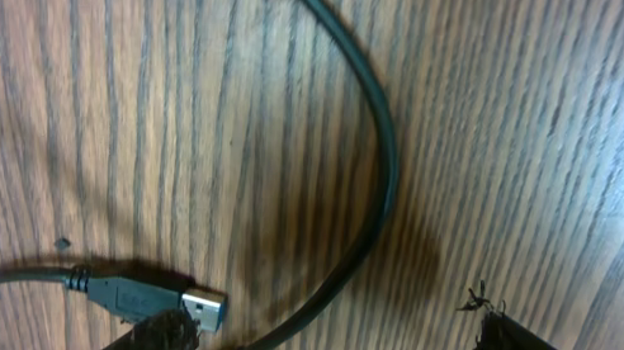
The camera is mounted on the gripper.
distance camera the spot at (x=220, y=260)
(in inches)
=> Around 5.0 in.
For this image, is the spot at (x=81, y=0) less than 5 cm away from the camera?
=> no
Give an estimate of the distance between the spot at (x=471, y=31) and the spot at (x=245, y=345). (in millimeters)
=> I'd say 114 mm.
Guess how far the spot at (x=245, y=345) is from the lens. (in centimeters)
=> It's about 13.4 cm away.
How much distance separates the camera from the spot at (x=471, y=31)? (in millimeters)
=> Close to 92 mm.
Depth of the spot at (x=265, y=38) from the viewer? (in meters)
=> 0.102 m.
